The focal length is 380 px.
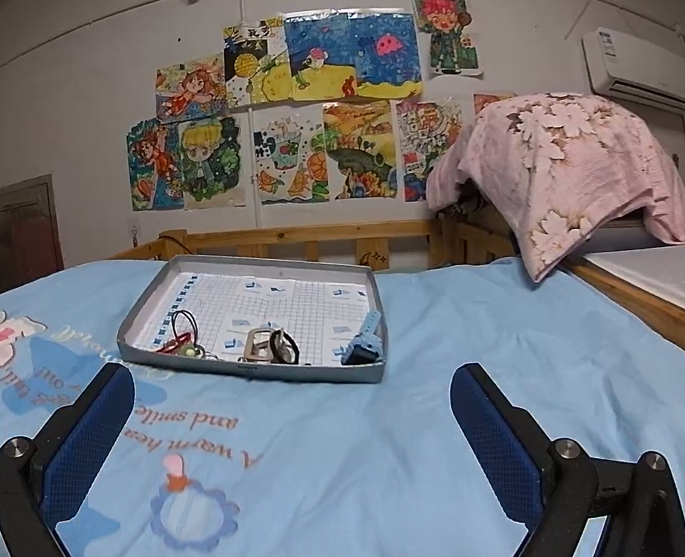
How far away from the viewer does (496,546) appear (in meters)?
0.175

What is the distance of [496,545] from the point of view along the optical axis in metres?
0.176

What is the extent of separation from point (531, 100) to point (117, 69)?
1581mm

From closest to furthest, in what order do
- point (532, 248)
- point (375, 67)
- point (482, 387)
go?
1. point (482, 387)
2. point (532, 248)
3. point (375, 67)

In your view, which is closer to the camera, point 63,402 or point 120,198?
point 63,402

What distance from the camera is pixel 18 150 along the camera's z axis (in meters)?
1.315

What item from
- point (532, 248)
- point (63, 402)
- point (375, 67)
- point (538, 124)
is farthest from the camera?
point (375, 67)

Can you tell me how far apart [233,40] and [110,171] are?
77.1 cm

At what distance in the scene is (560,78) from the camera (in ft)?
4.150

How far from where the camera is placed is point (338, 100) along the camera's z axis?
1303 millimetres

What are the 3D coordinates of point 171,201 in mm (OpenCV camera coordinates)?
(-691, -312, 1398)

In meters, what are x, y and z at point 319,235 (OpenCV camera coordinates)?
(-0.084, -0.157, 1.388)

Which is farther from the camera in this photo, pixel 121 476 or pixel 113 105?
pixel 113 105

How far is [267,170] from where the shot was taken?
137.1cm

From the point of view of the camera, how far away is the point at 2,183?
1358 mm

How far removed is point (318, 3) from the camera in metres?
1.195

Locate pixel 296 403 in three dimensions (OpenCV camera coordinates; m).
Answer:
(-0.047, 0.137, 0.394)

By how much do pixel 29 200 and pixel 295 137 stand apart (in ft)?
4.613

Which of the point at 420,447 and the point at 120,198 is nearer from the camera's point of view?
the point at 420,447

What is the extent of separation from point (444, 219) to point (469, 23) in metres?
0.826

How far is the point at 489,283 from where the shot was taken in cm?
62.3

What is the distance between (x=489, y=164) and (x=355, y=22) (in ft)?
2.947

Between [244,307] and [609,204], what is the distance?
0.698 metres
